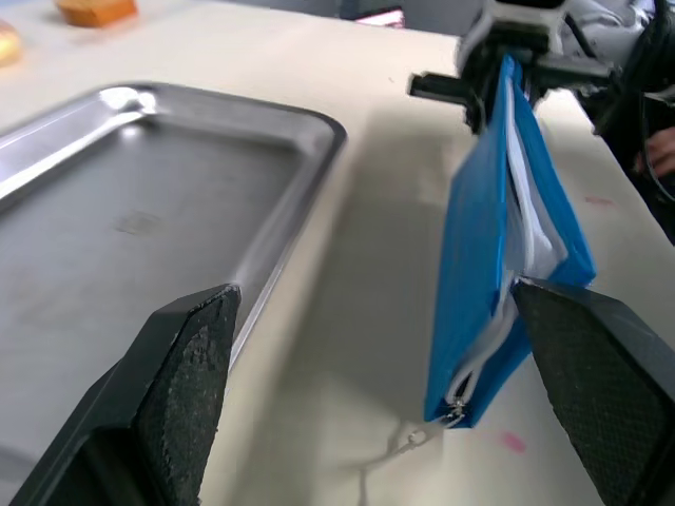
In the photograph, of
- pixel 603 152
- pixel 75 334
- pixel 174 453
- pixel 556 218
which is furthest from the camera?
pixel 603 152

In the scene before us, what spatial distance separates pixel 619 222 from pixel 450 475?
0.785ft

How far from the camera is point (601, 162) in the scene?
1.222ft

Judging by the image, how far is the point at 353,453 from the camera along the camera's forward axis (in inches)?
6.27

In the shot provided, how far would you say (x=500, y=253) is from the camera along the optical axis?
11.6 cm

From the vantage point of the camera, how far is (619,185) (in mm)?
344

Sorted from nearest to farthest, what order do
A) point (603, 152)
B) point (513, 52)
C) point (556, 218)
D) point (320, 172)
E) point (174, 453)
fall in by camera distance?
point (174, 453) → point (556, 218) → point (513, 52) → point (320, 172) → point (603, 152)

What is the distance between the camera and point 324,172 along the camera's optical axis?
29.0cm

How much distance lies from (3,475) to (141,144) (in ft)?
0.870

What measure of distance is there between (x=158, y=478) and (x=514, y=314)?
0.091 m

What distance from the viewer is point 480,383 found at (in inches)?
5.21

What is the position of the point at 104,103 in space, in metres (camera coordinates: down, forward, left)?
(-0.119, 0.332, 0.189)

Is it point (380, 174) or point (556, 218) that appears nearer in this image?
point (556, 218)

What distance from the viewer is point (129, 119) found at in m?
0.346

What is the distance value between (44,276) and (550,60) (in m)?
0.309

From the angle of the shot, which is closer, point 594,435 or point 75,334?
point 594,435

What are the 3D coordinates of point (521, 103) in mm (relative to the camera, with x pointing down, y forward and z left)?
(-66, 186, -82)

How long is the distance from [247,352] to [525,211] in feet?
0.430

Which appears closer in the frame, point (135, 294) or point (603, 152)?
point (135, 294)

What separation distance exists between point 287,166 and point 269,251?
0.103 m

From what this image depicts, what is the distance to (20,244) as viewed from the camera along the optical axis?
0.240m

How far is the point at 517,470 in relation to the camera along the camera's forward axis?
0.513 ft

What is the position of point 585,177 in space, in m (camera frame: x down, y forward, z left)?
(-0.062, 0.350, -0.210)
